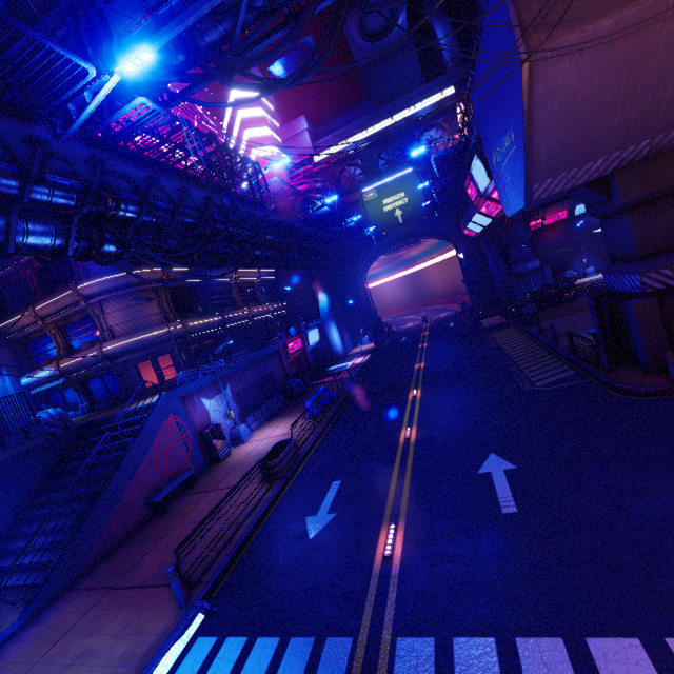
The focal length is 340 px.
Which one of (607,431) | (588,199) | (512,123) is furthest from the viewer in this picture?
(588,199)

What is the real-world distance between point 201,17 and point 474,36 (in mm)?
11128

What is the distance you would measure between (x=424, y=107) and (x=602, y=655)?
4672cm

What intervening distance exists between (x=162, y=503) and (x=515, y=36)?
20736mm

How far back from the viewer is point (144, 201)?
11469 mm

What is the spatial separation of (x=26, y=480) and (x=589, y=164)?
27.5 m

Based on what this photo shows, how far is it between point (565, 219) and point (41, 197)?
44.9m

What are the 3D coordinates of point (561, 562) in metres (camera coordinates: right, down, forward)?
(4.48, 4.50, 6.71)

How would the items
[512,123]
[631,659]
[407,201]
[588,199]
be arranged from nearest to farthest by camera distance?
[631,659]
[512,123]
[588,199]
[407,201]

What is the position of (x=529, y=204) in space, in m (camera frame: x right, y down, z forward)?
(7.80, -5.36, 13.67)

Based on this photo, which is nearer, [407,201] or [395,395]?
[395,395]

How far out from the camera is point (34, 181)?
8336mm

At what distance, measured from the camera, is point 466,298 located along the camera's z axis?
165 feet

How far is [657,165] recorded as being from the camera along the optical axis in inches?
461

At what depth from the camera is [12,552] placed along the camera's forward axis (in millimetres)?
14125

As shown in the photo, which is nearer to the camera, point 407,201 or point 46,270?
point 46,270

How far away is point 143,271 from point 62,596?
20.3 metres

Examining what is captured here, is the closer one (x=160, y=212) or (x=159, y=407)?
(x=160, y=212)

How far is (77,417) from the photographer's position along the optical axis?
2739 centimetres

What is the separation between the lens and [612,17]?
880cm

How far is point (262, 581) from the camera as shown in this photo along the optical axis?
895 cm

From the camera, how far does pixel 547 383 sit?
49.0 feet

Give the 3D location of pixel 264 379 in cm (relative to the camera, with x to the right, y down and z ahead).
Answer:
(-567, 335, 2650)
